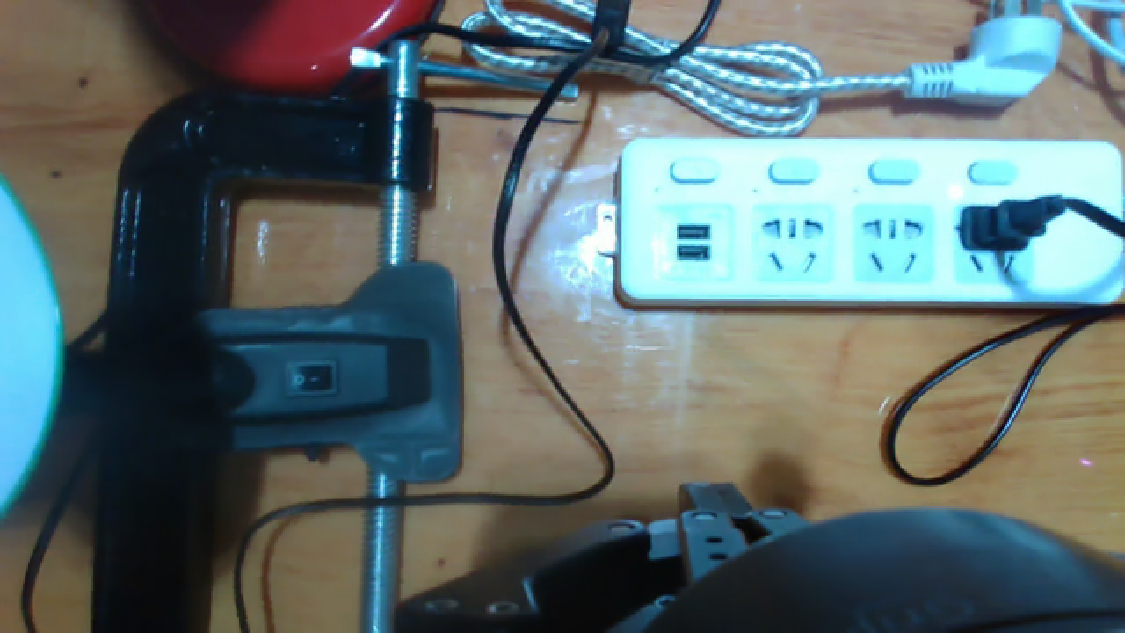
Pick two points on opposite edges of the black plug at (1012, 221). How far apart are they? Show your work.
Real size ≈ 1.6 cm
Edge pixels: (1010, 200), (1015, 249)
Size in pixels = sqrt((1015 - 1010)^2 + (249 - 200)^2) = 49 px
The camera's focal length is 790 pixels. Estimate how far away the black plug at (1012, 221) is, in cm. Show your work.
Depth = focal length * real size / size in pixels = 790 * 1.6 / 49 = 25.8 cm
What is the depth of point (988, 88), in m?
0.274
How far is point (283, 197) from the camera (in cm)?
29.3
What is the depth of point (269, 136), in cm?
26.9
